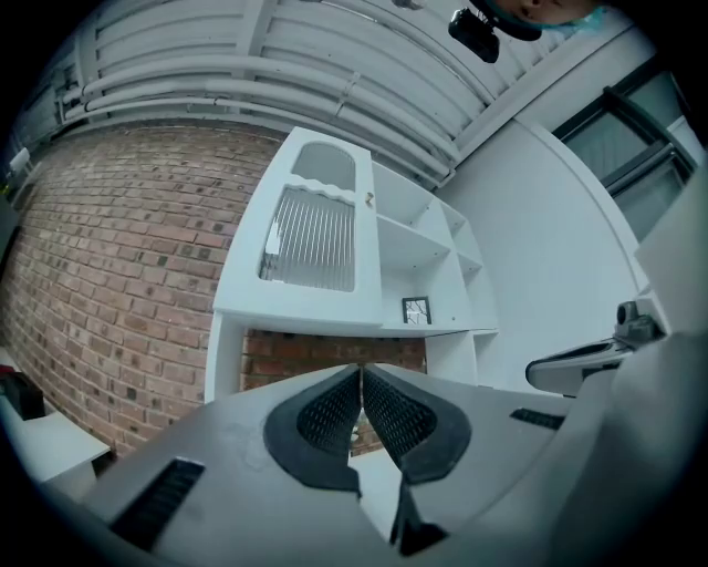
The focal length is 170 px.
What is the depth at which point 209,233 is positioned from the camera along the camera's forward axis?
19.41 inches

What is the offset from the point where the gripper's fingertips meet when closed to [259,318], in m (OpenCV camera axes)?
(-0.169, 0.006, 0.142)

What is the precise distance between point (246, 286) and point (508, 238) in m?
1.391

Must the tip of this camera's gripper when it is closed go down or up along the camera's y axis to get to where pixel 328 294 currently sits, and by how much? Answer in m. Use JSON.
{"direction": "up", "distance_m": 0.033}

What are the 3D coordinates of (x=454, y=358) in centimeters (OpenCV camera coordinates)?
(35.6, 27.6, 52.9)

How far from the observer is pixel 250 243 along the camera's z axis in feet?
0.852

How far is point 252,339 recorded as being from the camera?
1.524ft

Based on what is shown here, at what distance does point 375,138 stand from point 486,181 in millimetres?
947

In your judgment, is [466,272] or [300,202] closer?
[300,202]

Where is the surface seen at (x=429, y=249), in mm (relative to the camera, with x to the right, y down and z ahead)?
(289, -130, 620)

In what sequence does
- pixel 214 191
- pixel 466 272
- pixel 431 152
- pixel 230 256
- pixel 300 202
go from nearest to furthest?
pixel 230 256 < pixel 300 202 < pixel 214 191 < pixel 466 272 < pixel 431 152

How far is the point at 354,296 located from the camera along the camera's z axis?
0.311m

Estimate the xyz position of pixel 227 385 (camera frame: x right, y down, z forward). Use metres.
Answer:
(-0.251, 0.201, 0.245)

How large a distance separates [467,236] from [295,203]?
0.927m

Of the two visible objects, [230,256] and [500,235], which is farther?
[500,235]

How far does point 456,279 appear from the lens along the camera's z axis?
0.589 m

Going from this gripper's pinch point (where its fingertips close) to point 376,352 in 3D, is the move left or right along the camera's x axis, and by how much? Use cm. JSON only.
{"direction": "right", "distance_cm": 7.3}

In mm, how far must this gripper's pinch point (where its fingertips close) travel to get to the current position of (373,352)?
574

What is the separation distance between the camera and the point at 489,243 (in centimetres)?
100.2

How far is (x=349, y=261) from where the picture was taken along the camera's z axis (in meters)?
0.341

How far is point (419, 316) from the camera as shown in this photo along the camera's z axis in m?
0.661

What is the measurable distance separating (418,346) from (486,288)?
0.443 metres

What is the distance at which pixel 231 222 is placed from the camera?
1.792 ft

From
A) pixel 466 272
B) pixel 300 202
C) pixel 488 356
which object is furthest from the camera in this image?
pixel 466 272

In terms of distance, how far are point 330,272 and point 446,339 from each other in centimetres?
52.8

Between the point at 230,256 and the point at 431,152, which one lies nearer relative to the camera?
the point at 230,256

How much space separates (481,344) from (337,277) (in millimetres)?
778
